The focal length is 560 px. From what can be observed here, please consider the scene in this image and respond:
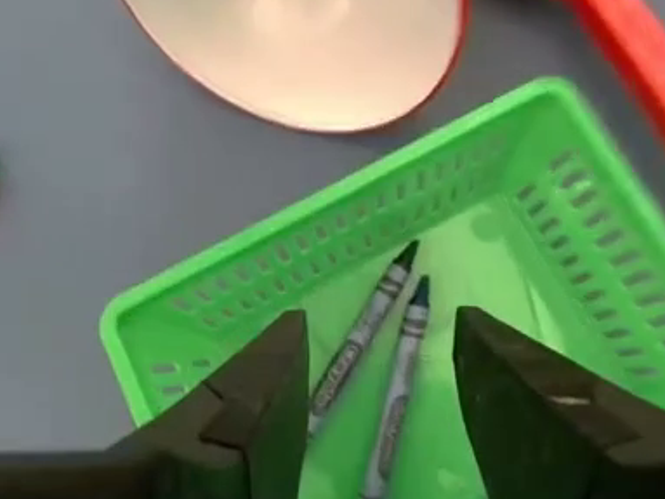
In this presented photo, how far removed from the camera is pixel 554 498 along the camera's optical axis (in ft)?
0.223

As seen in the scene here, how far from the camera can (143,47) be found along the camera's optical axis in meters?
0.241

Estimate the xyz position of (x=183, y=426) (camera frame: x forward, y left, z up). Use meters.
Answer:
(0.063, 0.017, -0.020)

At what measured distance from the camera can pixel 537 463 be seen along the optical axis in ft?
0.237

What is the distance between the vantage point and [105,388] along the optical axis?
21.0 centimetres

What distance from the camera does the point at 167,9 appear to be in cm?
20.6

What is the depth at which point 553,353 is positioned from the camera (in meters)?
0.084

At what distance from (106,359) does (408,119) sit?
0.489ft

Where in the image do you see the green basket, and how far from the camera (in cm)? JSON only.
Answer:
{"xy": [518, 162], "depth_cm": 19.3}

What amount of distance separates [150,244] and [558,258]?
0.500ft

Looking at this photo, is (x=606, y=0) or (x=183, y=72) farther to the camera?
(x=183, y=72)

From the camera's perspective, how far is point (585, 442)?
6.2cm

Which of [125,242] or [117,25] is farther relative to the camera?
[117,25]

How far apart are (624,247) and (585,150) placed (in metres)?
0.031

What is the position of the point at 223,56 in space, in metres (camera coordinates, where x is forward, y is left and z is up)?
(0.218, 0.042, 0.075)

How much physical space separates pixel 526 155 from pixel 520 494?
0.133 meters

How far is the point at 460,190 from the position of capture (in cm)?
20.0

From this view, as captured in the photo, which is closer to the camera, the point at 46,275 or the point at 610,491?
the point at 610,491
